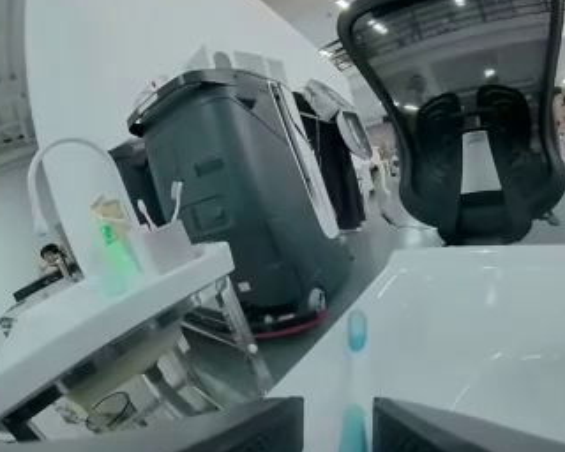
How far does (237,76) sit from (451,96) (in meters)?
0.705

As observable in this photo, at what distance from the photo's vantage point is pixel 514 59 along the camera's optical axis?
1.360 ft

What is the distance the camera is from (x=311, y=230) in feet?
3.590

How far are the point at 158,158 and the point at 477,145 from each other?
44.17 inches

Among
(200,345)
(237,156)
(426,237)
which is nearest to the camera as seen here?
(237,156)

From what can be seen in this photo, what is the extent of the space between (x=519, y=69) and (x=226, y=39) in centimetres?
254.5

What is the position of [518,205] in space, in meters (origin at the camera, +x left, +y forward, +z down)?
(-0.581, 0.510, -0.074)

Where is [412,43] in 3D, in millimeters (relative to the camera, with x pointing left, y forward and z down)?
(-273, 520, -436)

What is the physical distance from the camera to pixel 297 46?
309.3 centimetres

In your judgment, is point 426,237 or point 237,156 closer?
point 237,156

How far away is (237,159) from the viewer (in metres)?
0.921

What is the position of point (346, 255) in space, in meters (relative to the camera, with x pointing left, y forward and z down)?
(-0.328, 1.331, 0.146)

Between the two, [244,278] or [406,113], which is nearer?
[406,113]

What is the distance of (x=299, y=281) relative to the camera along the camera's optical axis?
39.13 inches

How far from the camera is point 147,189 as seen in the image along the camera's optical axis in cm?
131.9

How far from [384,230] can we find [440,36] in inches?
67.70

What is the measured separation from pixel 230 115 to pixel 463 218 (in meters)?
0.806

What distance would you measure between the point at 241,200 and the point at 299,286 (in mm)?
382

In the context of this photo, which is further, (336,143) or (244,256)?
(336,143)

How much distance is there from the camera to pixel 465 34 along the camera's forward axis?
0.444m

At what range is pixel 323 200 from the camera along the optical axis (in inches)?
49.52

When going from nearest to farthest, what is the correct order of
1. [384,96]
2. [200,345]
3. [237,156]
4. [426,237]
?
[384,96], [237,156], [200,345], [426,237]

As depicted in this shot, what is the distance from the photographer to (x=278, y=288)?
973 millimetres
